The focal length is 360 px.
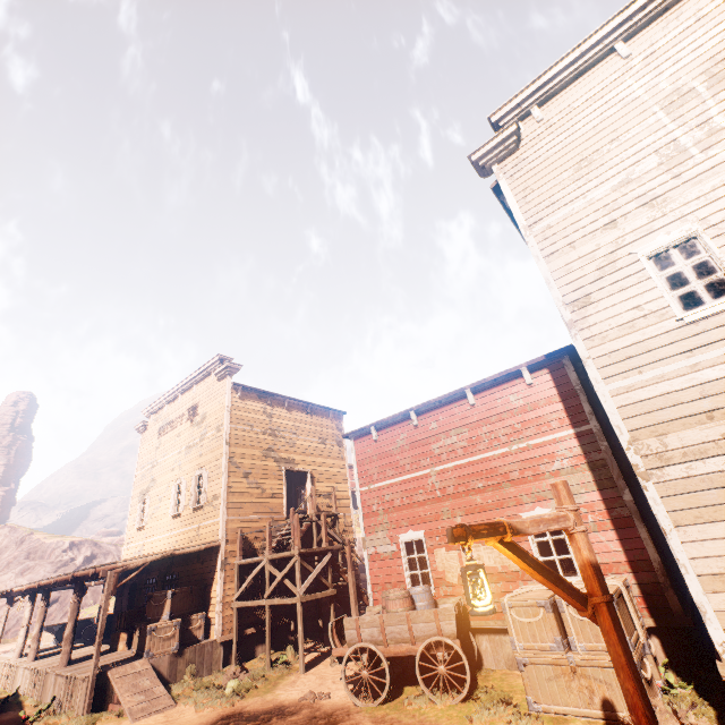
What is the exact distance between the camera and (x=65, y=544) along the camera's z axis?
4656 centimetres

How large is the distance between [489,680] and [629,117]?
42.4 feet

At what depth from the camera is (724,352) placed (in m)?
5.70

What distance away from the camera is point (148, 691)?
10102 millimetres

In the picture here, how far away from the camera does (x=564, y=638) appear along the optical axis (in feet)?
22.6

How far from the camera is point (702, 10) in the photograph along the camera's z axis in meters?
7.36

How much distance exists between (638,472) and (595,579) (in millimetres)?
3197

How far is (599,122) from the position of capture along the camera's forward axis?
8.10 metres

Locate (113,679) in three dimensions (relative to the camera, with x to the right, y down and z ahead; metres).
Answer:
(-7.07, 9.00, 10.30)

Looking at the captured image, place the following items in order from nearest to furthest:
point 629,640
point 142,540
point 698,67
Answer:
point 629,640 → point 698,67 → point 142,540

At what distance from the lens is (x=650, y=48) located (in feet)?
25.7

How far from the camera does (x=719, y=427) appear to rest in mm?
5500

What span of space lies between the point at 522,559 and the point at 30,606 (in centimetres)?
2260

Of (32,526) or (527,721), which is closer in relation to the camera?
(527,721)

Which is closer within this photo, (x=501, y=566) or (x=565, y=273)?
(x=565, y=273)

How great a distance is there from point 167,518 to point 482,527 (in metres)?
19.0

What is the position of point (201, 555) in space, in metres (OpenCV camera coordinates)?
(-6.72, 8.04, 15.09)

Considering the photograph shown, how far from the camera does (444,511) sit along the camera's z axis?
10.9 metres

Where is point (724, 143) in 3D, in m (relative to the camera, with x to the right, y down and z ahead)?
(6.47, -3.92, 6.48)

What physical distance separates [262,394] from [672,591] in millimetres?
16674

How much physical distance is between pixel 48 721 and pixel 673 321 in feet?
58.8

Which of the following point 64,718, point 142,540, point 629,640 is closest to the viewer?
point 629,640

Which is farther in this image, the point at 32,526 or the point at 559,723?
the point at 32,526
